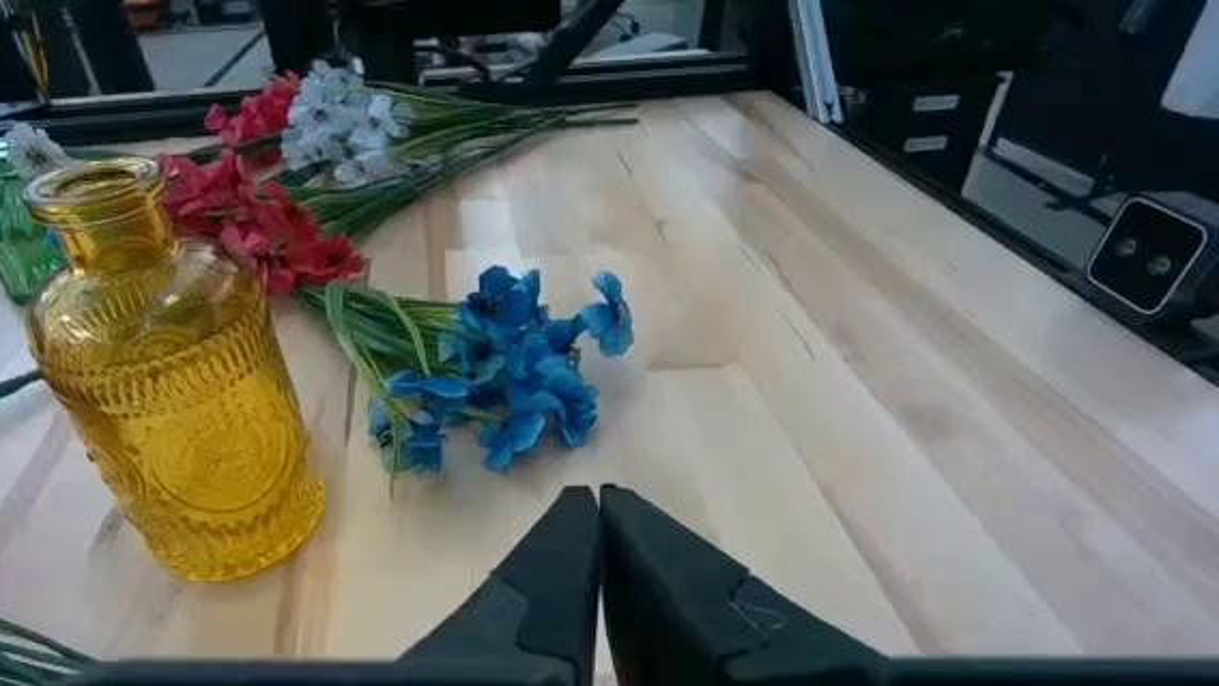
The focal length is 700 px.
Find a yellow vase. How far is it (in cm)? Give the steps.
Location: (177, 388)
Edge pixels: (72, 169), (271, 567)
Apparent size = √((271 - 72)² + (567 - 169)²) = 445 px
True size ≈ 13.3 cm
Distance = focal length × true size / apparent size = 700 × 13.3 / 445 = 20.9 cm
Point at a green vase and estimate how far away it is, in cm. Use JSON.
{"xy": [3, 216], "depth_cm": 37.3}
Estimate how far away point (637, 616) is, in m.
0.08
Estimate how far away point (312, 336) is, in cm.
35.1
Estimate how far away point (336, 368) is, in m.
0.33
